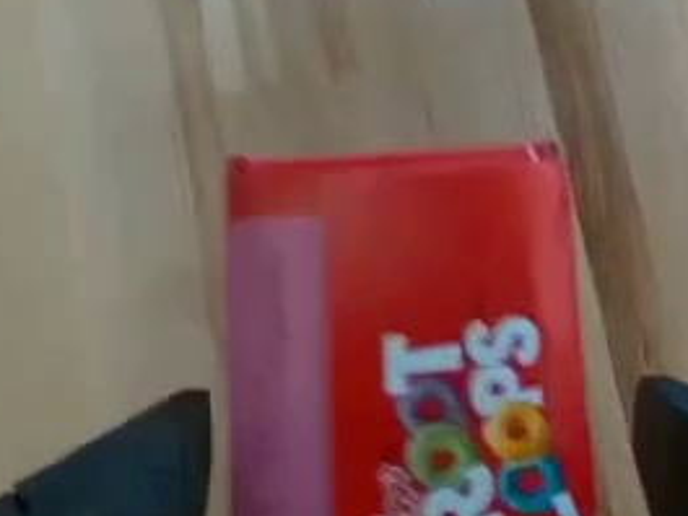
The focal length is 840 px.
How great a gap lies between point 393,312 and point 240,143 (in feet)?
0.435

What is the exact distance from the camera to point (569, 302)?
10.3 centimetres

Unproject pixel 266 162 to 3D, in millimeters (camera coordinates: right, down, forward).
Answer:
(-10, -12, 108)

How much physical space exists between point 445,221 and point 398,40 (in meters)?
0.135

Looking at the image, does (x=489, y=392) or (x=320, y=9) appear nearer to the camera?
(x=489, y=392)

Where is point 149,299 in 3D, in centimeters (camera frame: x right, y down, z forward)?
(-5.1, 1.1, 22.0)

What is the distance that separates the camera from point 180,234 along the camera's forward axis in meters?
0.223

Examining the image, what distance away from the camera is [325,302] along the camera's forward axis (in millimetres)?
104

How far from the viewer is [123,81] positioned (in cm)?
23.0

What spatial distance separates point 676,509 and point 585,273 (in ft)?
0.422

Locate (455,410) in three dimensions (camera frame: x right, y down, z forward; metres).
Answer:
(0.013, 0.018, 0.100)

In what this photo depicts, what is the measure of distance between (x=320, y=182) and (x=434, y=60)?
0.131 metres

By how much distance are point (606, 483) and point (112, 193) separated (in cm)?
14.7

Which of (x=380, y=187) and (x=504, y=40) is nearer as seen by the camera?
(x=380, y=187)

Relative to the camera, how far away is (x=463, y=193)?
10.6 cm

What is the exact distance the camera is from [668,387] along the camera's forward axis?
100 millimetres

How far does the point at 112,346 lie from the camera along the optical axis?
21.8cm

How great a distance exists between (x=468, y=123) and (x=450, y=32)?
0.085ft

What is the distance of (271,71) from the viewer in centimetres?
22.9

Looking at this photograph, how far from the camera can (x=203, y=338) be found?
0.218 meters
